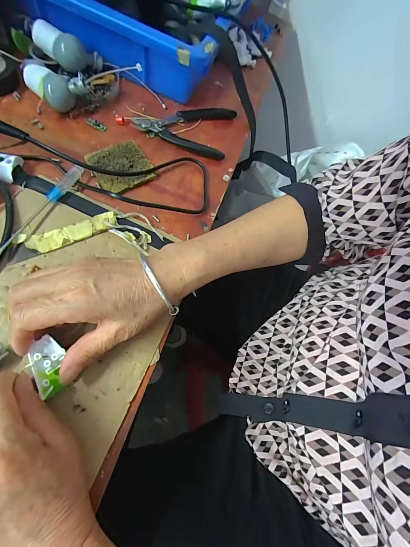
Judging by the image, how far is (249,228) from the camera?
0.269m

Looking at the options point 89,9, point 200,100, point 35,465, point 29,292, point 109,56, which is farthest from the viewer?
point 200,100

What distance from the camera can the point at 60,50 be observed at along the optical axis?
326mm

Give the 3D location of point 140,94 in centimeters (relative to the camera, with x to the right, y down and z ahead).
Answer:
(-8.9, -24.6, 37.1)

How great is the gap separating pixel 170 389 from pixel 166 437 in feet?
0.477

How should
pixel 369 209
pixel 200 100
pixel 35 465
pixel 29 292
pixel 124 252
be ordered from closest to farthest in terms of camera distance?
pixel 35 465 → pixel 29 292 → pixel 369 209 → pixel 124 252 → pixel 200 100

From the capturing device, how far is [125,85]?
1.196 ft

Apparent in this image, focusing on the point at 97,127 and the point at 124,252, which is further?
the point at 97,127

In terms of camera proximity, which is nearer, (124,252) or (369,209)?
(369,209)

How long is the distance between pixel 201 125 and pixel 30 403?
374 mm

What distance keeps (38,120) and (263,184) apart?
34.4 centimetres

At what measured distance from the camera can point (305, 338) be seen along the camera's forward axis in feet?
0.910

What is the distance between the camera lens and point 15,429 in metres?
0.162

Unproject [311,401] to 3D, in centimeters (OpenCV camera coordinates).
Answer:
(9.2, 11.1, 23.3)

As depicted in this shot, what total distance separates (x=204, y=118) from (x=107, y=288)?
303 mm

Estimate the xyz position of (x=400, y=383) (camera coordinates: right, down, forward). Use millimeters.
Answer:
(111, 62, 153)

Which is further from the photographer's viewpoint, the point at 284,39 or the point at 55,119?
the point at 284,39

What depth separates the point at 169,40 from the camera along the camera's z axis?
30.8 cm

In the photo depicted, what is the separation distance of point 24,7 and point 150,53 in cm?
16.2

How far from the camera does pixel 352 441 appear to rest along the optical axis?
0.208 m

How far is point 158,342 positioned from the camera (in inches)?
9.98

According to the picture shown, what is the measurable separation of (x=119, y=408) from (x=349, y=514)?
18.7 centimetres

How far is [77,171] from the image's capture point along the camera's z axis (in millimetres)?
298
